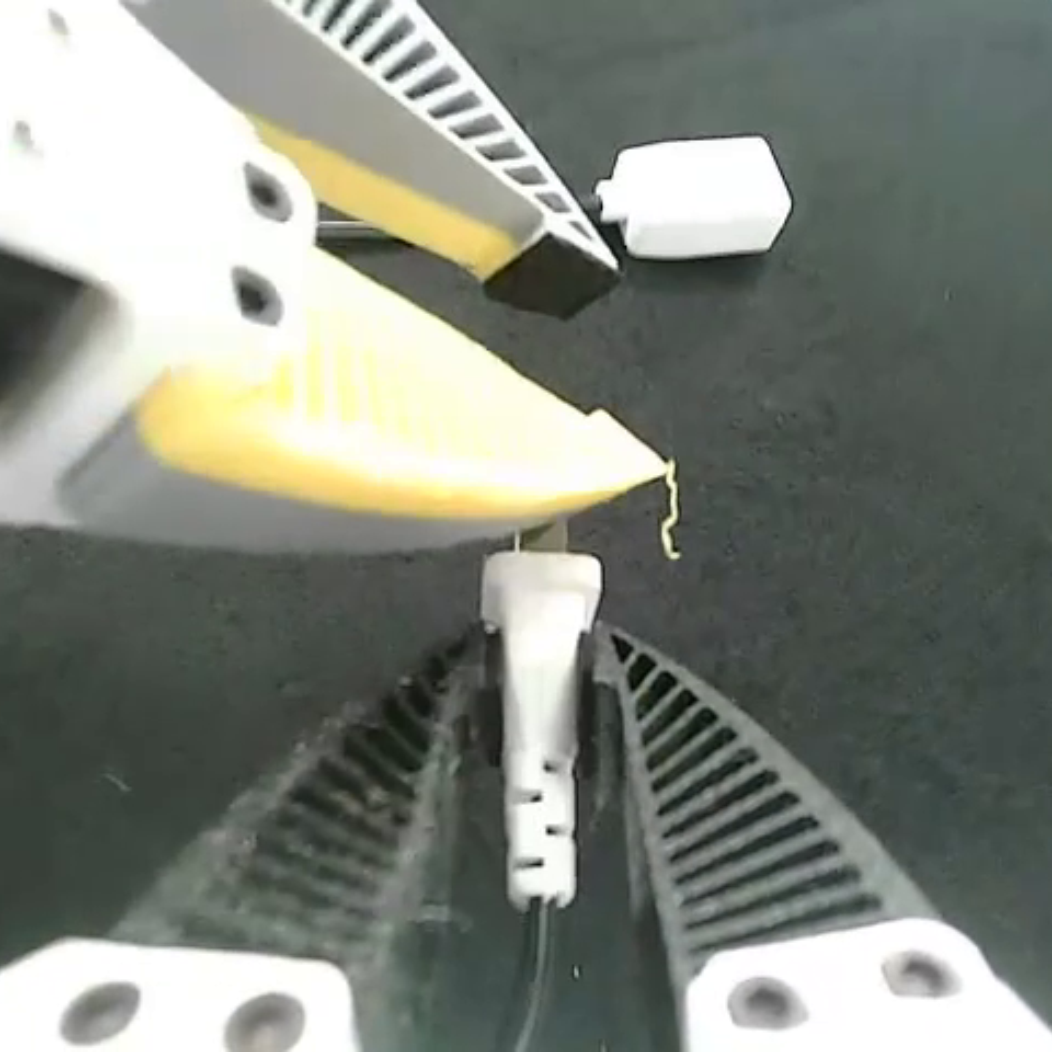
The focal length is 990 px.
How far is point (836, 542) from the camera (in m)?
0.268
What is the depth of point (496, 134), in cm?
12.9
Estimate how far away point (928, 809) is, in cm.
24.1
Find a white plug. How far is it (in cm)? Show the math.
Pixel: (687, 198)
Edges: (602, 204), (788, 193)
Span in the image = √((788 - 602)² + (204 - 193)²) = 186 px
True span ≈ 5.4 cm
Distance from the camera = focal length × true span / span in the image = 990 × 5.4 / 186 = 28.7 cm
